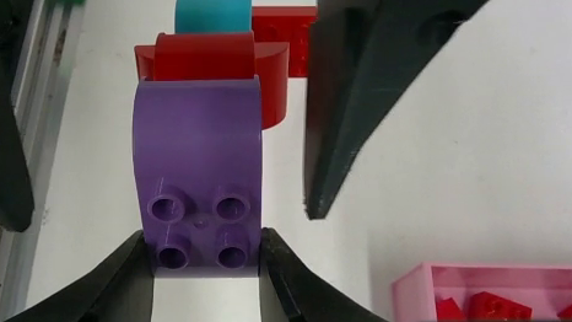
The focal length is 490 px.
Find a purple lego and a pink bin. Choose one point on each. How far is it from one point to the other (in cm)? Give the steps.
Purple lego: pixel (195, 130), depth: about 11.7 cm
Pink bin: pixel (545, 290), depth: about 33.2 cm
Gap across the image: about 24.6 cm
Depth gap = 33.2 - 11.7 = 21.5 cm
Distance = sqrt(gap across the image^2 + depth gap^2) = sqrt(24.6^2 + 21.5^2) = 32.7 cm
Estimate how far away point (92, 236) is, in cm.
37.2
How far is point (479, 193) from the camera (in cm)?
36.6
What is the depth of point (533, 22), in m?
0.42
